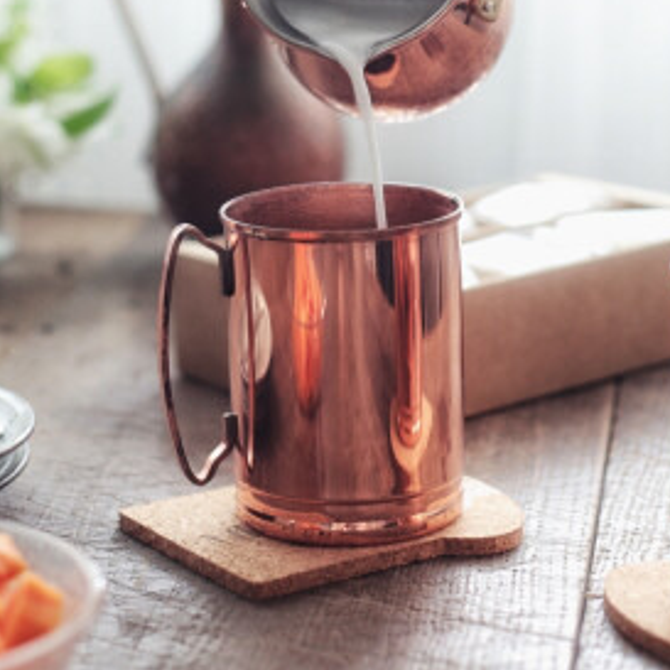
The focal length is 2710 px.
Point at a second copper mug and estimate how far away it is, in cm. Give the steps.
Position in the image: (337, 361)
Opposite edges: (325, 185), (349, 541)
Apparent size = √((349 − 325)² + (541 − 185)²) = 357 px
Actual size ≈ 12.3 cm
Depth = focal length × actual size / apparent size = 2710 × 12.3 / 357 = 93.4 cm
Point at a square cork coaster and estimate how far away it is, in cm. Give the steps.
Position in the image: (295, 560)
Opposite edges: (123, 531), (521, 536)
Apparent size = √((521 − 123)² + (536 − 531)²) = 398 px
Actual size ≈ 13.7 cm
Depth = focal length × actual size / apparent size = 2710 × 13.7 / 398 = 93.3 cm
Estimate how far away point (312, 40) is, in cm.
100.5
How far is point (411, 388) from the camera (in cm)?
93.1
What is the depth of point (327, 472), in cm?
92.9
